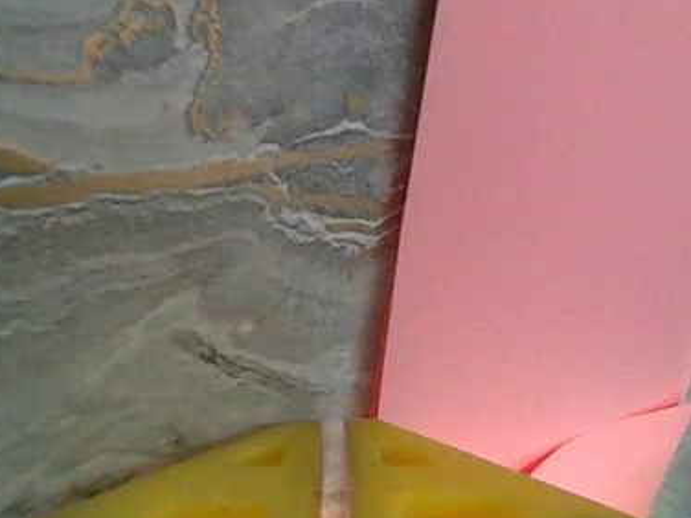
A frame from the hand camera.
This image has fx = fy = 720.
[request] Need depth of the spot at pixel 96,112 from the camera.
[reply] The spot at pixel 96,112 sits 6.3 centimeters from the camera.
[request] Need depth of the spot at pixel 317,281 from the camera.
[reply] The spot at pixel 317,281 sits 8.8 centimeters from the camera.
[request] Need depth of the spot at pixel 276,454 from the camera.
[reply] The spot at pixel 276,454 sits 8.3 centimeters from the camera.
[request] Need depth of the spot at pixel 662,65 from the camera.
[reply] The spot at pixel 662,65 sits 11.9 centimeters from the camera.
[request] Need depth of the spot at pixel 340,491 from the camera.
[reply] The spot at pixel 340,491 sits 10.6 centimeters from the camera.
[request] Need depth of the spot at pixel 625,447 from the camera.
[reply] The spot at pixel 625,447 sits 16.5 centimeters from the camera.
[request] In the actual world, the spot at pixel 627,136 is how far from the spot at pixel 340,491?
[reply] The actual distance between the spot at pixel 627,136 and the spot at pixel 340,491 is close to 7.3 centimeters.
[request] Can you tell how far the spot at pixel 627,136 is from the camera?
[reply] Relative to the camera, the spot at pixel 627,136 sits at a depth of 12.0 centimeters.
